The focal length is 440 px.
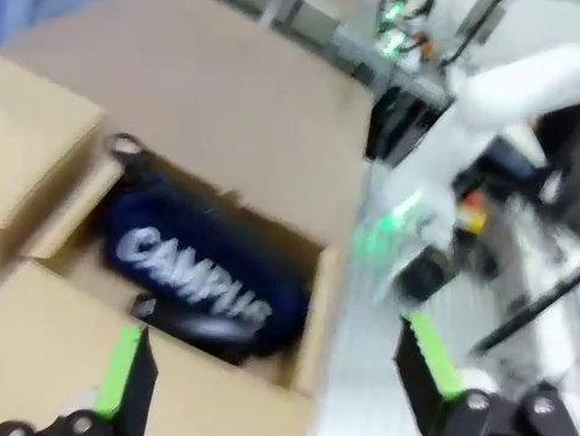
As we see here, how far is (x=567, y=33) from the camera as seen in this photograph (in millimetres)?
2774

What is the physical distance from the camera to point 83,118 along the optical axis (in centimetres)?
38.8

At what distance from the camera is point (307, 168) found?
676 mm

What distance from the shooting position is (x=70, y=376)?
0.822 feet

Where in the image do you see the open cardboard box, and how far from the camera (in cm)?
[220, 406], 28.6 cm

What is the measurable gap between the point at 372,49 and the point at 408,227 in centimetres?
112.7

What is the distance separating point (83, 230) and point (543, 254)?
1.056 m

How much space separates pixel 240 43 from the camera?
85.8 centimetres

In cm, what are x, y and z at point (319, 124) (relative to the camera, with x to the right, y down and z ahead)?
(5.5, -16.9, 78.2)

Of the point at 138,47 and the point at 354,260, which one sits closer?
the point at 138,47

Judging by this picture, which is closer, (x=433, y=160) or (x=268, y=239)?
(x=268, y=239)

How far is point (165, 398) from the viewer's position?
27.2 cm

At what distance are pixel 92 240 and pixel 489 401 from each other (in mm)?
408

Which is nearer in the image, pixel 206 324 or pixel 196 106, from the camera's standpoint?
pixel 206 324

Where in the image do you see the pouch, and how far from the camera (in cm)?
[201,272], 40.2 cm

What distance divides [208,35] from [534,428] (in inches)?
34.41

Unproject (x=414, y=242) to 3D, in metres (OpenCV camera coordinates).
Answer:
(0.273, 0.054, 0.929)

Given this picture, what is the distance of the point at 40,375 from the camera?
0.240 meters

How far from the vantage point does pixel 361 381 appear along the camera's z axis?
0.628 metres
